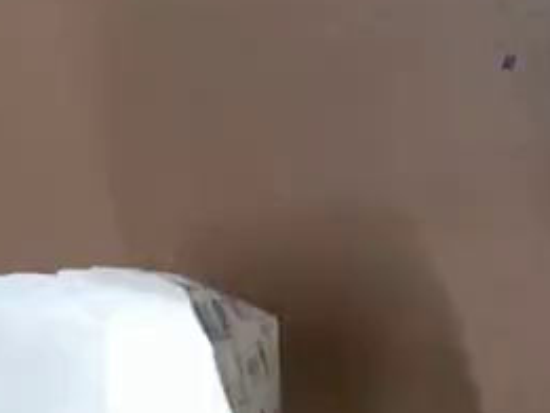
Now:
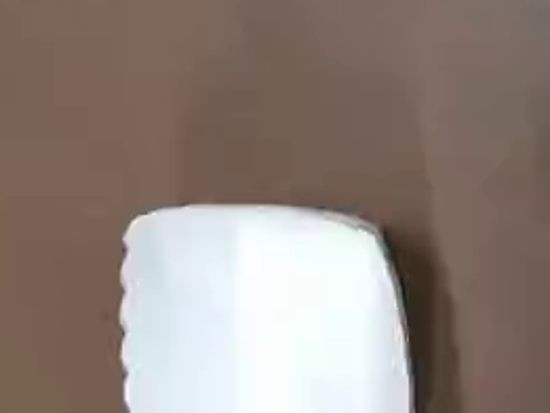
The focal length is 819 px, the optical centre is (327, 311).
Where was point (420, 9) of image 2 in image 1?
[281, 44]
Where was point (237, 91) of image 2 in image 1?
[120, 155]
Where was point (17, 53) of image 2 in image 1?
out of view
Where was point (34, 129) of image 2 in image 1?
out of view
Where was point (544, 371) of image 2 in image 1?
out of view
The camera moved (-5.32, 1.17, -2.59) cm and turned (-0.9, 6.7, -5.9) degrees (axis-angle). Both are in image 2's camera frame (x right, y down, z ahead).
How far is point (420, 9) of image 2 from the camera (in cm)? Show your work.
Same point in image 1: (281, 44)
Lens distortion: small
Corrected for the turn = (281, 44) rotated by (0.9, -6.7, 5.9) degrees = (213, 18)
Shift in x = 213 - 420 = -207 px
Pixels from centre = 213 - 327 = -114 px
Depth = (focal length * move right - pixels from centre * move ahead) / shift = (819 * (-5.32) - (-114) * (-2.59)) / (-207) = (-4357.08 - 295.26) / (-207) = -4652.34 / (-207) = 22.5 cm
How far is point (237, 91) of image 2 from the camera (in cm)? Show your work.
Same point in image 1: (120, 155)
Lens distortion: small
Corrected for the turn = (120, 155) rotated by (0.9, -6.7, 5.9) degrees = (33, 109)
Shift in x = 33 - 237 = -204 px
Pixels from centre = 33 - 327 = -294 px
Depth = (focal length * move right - pixels from centre * move ahead) / shift = (819 * (-5.32) - (-294) * (-2.59)) / (-204) = (-4357.08 - 761.46) / (-204) = -5118.54 / (-204) = 25.1 cm
